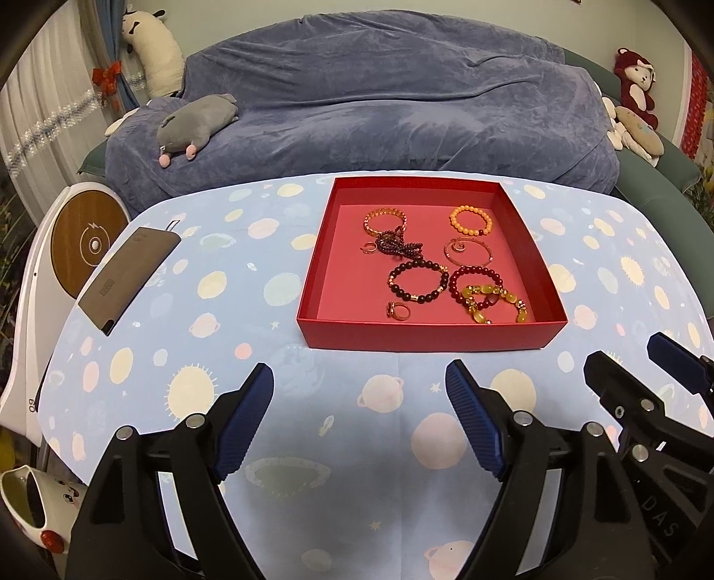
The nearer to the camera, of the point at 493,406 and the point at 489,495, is the point at 493,406.
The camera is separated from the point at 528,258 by 27.0 centimetres.
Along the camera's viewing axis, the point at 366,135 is 78.0 centimetres out.
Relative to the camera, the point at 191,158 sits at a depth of 80.8 centimetres.
